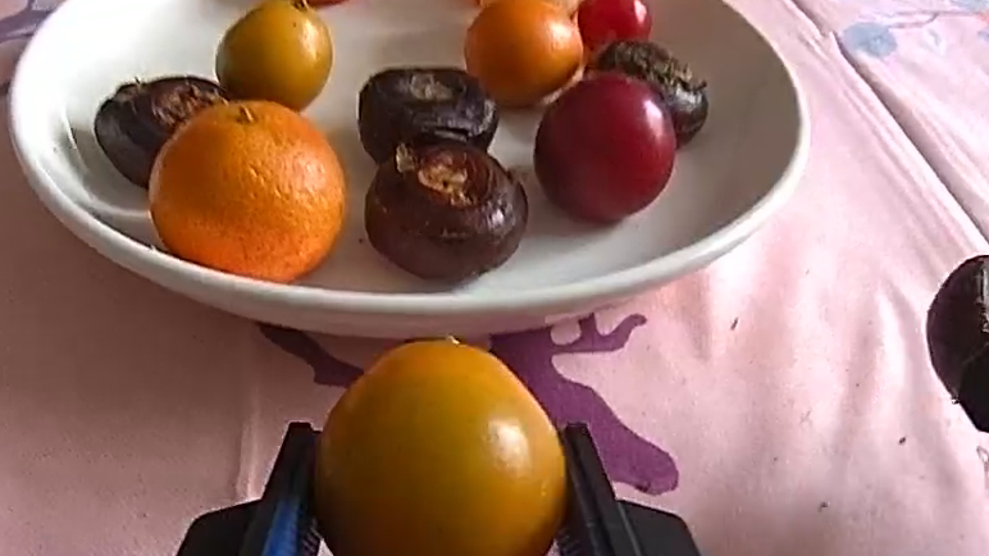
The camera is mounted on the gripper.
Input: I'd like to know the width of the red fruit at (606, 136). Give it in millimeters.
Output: About 40 millimeters.
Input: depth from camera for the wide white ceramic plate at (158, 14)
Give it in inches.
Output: About 11.1 inches.
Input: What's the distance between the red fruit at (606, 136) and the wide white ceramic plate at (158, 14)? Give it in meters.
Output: About 0.183 meters.
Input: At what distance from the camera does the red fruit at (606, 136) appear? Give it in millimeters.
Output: About 204 millimeters.
